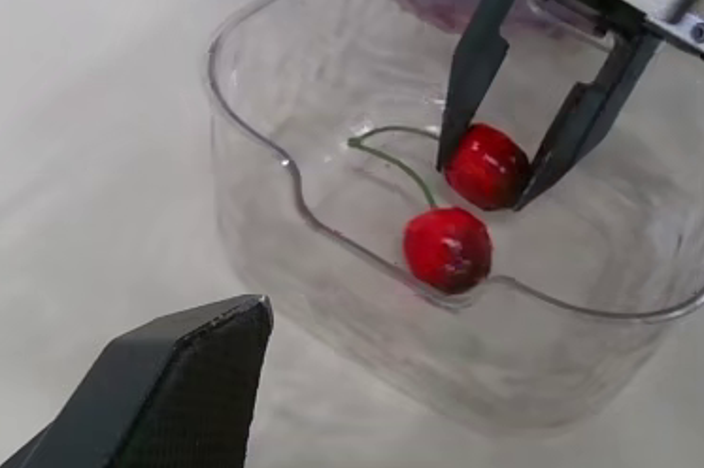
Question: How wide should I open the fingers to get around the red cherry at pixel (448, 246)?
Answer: 3.0 centimetres

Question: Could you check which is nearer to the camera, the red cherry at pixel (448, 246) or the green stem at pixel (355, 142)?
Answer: the red cherry

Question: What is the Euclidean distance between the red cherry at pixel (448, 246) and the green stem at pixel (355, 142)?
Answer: 8.0 centimetres

